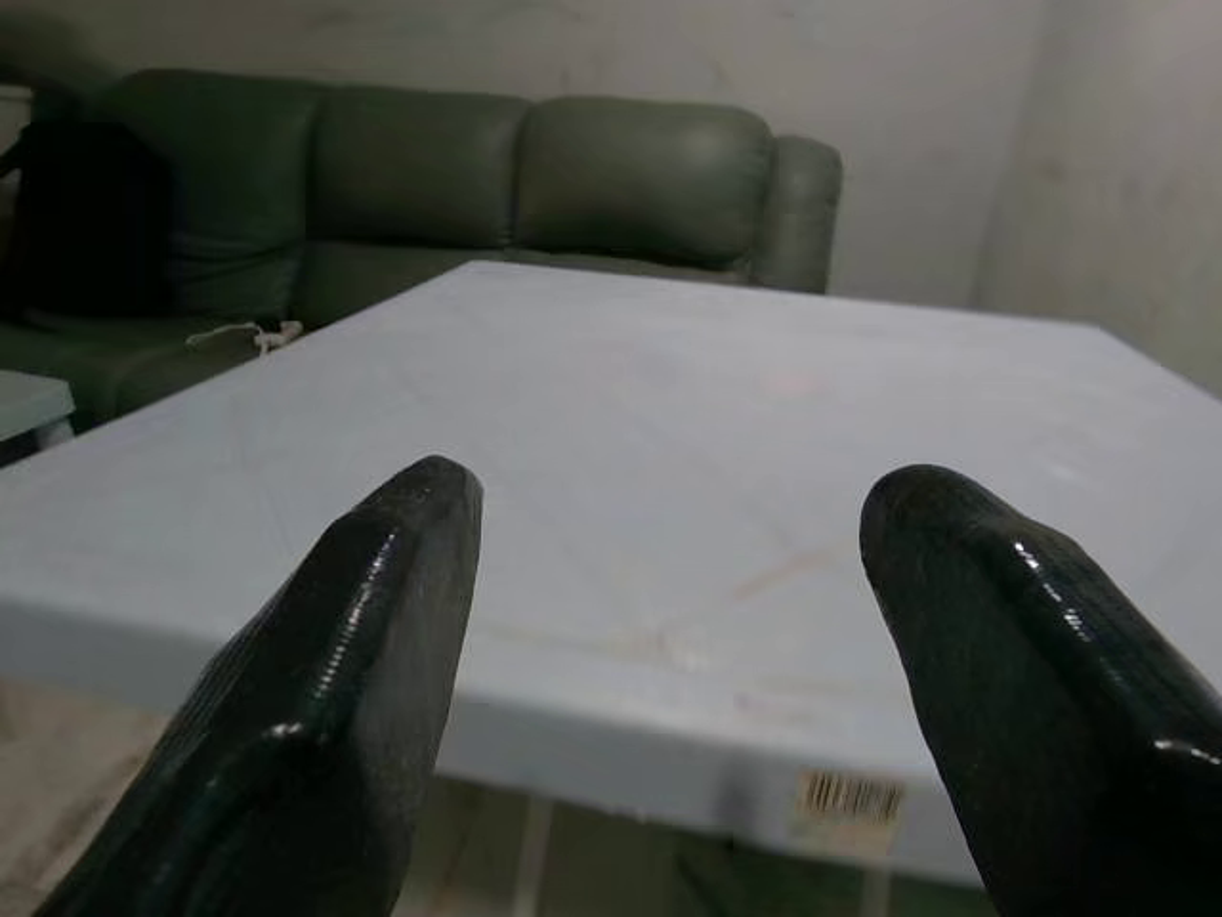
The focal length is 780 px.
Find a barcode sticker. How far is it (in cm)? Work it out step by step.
Pixel: (846, 812)
Edge pixels: (842, 855), (851, 777)
Size in the image = sqrt((851 - 842)**2 + (855 - 777)**2) = 79 px
Physical size ~ 2.4 cm
Depth = focal length * physical size / size in the image = 780 * 2.4 / 79 = 23.7 cm
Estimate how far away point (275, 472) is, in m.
0.383
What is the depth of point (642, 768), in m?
0.236
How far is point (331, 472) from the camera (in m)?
0.388
